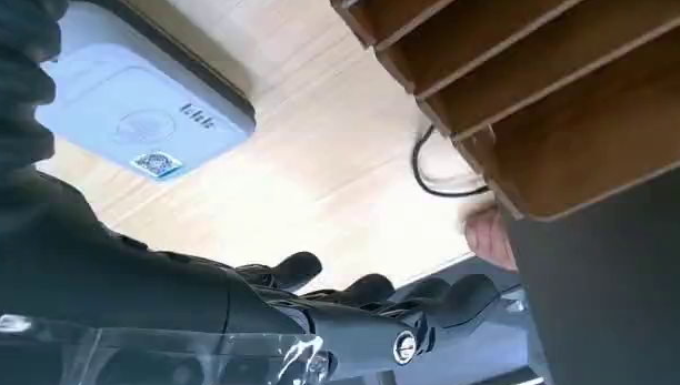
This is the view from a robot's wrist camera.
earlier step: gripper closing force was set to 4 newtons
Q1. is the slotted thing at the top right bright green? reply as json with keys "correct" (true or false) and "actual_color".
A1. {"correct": false, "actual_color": "brown"}

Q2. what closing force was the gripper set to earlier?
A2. 4 newtons

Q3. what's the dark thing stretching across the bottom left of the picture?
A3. it's a black robotic hand with jointed fingers.

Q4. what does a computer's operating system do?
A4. it manages the computer's hardware and lets other programs run on it.

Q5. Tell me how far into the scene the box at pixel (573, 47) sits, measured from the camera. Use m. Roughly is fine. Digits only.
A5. 0.18

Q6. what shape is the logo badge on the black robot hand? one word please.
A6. round

